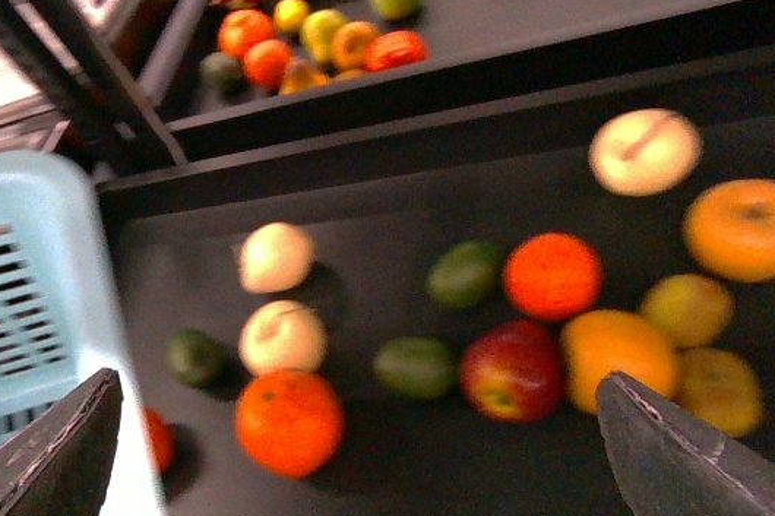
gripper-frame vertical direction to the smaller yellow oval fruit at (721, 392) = down
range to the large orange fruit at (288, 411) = 50cm
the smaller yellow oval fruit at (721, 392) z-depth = 42cm
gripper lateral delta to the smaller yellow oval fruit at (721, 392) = right: 29cm
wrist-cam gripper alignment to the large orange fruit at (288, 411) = left: 2cm, then down: 29cm
